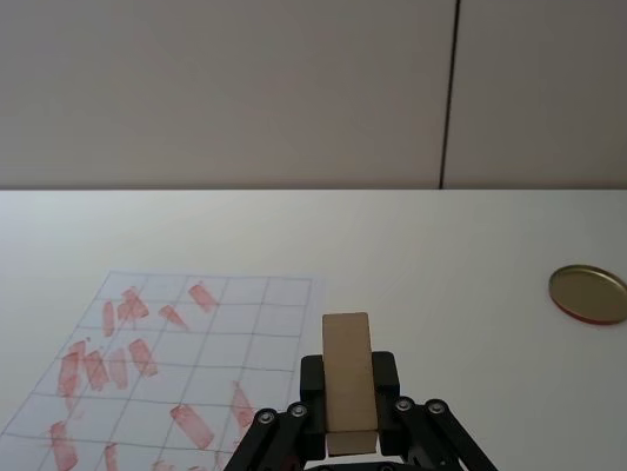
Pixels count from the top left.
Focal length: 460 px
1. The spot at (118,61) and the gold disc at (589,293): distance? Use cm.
~49.5 centimetres
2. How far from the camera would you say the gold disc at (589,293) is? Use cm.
~38.2 centimetres
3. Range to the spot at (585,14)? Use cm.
~40.5 centimetres
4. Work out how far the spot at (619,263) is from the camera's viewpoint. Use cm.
~41.0 centimetres
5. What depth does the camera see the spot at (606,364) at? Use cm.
~33.4 centimetres
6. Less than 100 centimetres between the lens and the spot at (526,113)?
Yes
